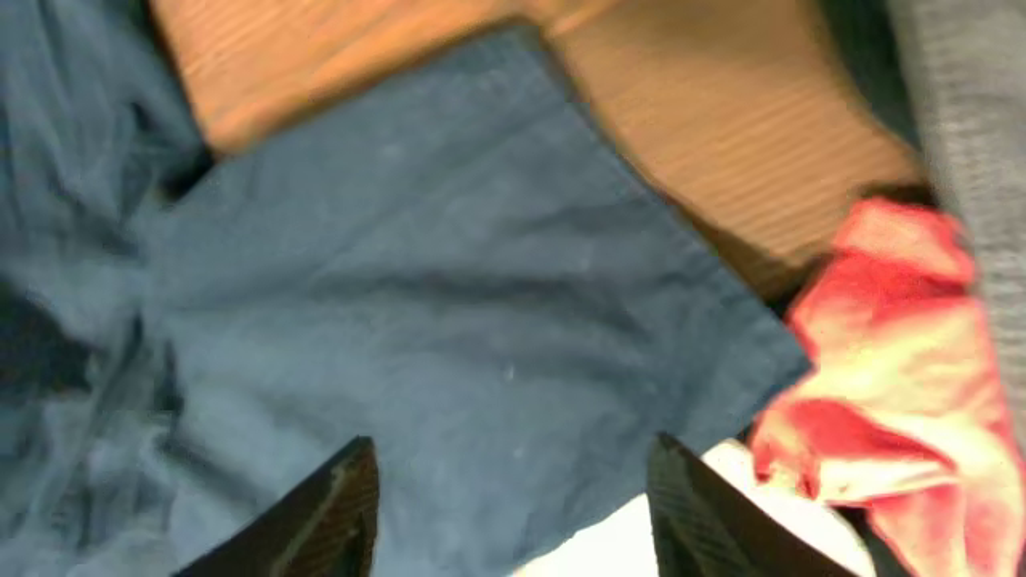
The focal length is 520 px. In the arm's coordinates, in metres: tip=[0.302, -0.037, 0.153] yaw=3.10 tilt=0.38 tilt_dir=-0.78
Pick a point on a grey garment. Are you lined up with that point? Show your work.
Grey garment: at (436, 289)
Where the gripper would land: (607, 303)
Gap right in the picture: about -0.089 m
Gap up in the picture: about 0.002 m
Picture right, in the arm's axes = (cos(yaw), sin(yaw)) = (cos(3.10), sin(3.10)) = (-0.999, 0.042)
Picture up, in the arm's axes = (-sin(yaw), cos(yaw)) = (-0.042, -0.999)
Move = gap right * picture right + gap up * picture up = -0.089 * (-0.999, 0.042) + 0.002 * (-0.042, -0.999) = (0.089, -0.006) m
New position = tip + move = (0.302, -0.037) + (0.089, -0.006) = (0.391, -0.043) m
Distance to move = sqrt(0.089^2 + (-0.006)^2) = 0.089 m
Lined up (within 0.02 m)? 0.089 >= 0.02, so no
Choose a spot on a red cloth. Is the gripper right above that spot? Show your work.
Red cloth: at (885, 438)
Where the gripper would land: (607, 303)
Gap right in the picture: about 0.113 m
Gap up in the picture: about -0.041 m
Picture right, in the arm's axes = (cos(yaw), sin(yaw)) = (cos(3.10), sin(3.10)) = (-0.999, 0.042)
Picture up, in the arm's axes = (-sin(yaw), cos(yaw)) = (-0.042, -0.999)
Move = gap right * picture right + gap up * picture up = 0.113 * (-0.999, 0.042) + (-0.041) * (-0.042, -0.999) = (-0.111, 0.046) m
New position = tip + move = (0.302, -0.037) + (-0.111, 0.046) = (0.191, 0.009) m
Distance to move = sqrt((-0.111)^2 + 0.046^2) = 0.120 m
Lined up (within 0.02 m)? 0.120 >= 0.02, so no
